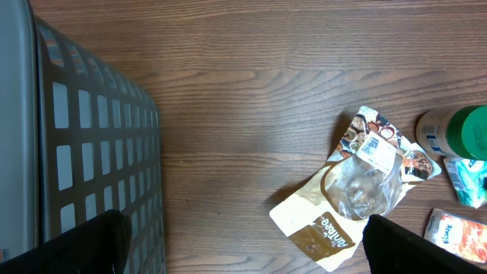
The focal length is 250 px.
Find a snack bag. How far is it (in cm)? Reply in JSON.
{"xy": [355, 189], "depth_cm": 33.6}
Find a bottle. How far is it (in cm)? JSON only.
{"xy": [452, 126], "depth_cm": 29.2}
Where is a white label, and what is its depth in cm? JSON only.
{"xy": [376, 152], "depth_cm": 32.0}
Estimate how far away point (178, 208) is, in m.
0.39
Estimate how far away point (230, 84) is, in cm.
37.3
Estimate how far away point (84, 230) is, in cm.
7.4
